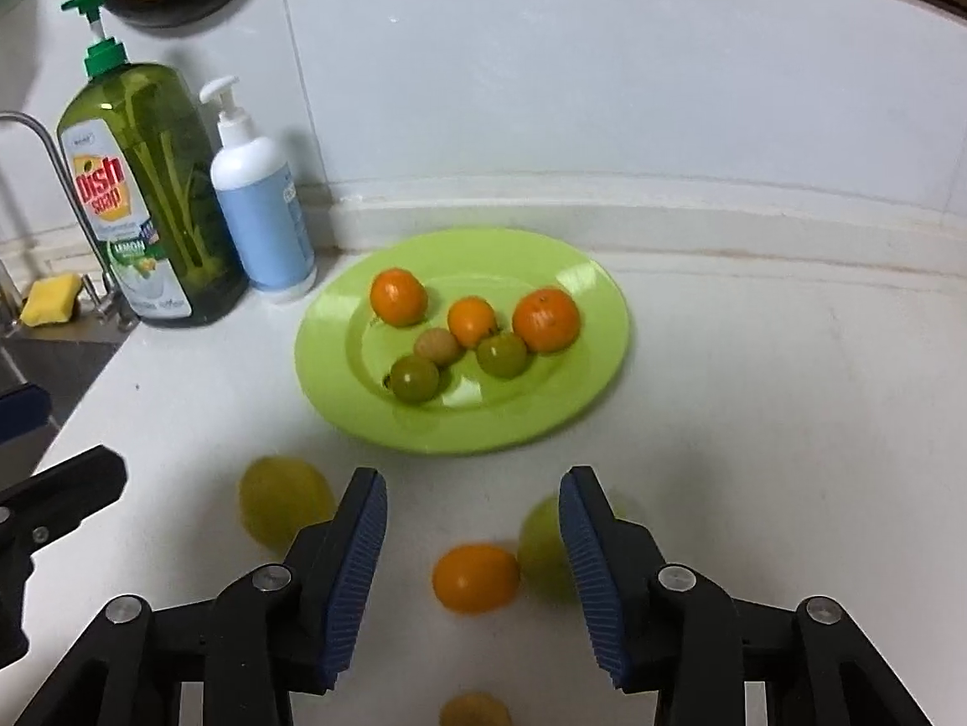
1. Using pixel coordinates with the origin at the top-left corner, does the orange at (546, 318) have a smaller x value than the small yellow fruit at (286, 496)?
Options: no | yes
no
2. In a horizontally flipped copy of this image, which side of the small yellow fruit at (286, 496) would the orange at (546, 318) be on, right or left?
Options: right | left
left
